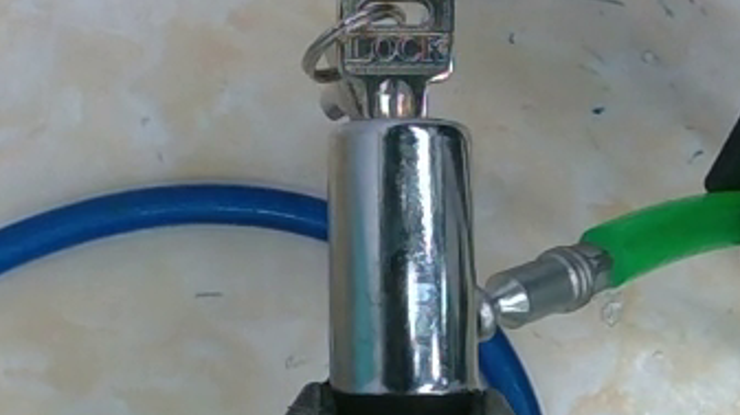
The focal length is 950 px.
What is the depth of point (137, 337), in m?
0.270
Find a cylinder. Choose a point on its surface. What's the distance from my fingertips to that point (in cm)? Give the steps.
Where the fingertips would meet: at (406, 413), depth: about 14.9 cm
Cylinder: at (400, 295), depth: about 13.3 cm
Forward = object depth - fingertip depth = 13.3 - 14.9 = -1.6 cm
Right of the fingertips: about -0.1 cm
Down from the fingertips: about -1.9 cm
Straight-line distance = sqrt(forward^2 + right^2 + down^2) = sqrt((-1.6)^2 + (-0.1)^2 + (-1.9)^2) = 2.5 cm
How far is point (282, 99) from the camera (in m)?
0.288
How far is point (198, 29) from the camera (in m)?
0.289
